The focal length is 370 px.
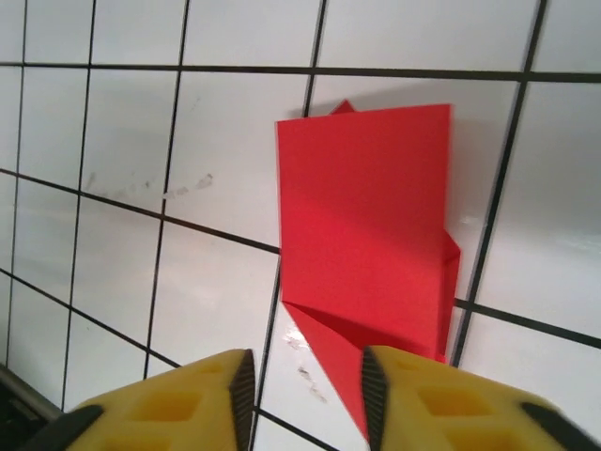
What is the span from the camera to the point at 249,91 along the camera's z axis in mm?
218

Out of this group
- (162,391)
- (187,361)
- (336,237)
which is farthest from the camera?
(187,361)

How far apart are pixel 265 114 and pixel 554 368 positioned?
18.6 cm

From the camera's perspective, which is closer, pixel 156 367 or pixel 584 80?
pixel 584 80

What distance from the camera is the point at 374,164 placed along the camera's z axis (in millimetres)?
171

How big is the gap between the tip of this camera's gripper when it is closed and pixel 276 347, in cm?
13.0

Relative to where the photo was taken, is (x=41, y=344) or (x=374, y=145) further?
(x=41, y=344)

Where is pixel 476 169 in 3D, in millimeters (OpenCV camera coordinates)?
(77, -26, 162)

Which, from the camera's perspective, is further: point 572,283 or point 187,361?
point 187,361

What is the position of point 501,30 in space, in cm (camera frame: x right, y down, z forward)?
(8.5, -8.3, 15.4)

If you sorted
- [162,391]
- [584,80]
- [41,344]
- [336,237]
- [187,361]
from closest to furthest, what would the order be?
[162,391], [584,80], [336,237], [187,361], [41,344]

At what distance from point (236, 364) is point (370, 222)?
0.363ft

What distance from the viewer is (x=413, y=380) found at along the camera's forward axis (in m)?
0.07

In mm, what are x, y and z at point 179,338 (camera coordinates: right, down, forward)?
(-84, 76, 256)

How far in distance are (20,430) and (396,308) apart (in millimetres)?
378

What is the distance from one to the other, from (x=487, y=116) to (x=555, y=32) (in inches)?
1.50

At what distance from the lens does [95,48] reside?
0.28 meters

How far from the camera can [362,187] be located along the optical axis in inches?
6.92

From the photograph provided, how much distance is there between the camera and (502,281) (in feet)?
0.52

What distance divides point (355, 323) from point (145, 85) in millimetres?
215

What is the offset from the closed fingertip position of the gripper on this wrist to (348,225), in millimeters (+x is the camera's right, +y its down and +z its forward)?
(22, -36, 91)

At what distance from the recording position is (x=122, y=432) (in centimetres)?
5.7

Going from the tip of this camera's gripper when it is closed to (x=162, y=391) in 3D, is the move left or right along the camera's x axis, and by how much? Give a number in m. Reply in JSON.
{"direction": "left", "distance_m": 0.028}

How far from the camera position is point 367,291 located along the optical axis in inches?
7.30

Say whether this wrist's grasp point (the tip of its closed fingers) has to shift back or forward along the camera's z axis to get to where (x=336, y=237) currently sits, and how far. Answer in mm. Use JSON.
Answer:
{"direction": "forward", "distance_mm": 96}

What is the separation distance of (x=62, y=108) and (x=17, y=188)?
0.10 meters

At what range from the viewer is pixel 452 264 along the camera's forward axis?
0.17 m
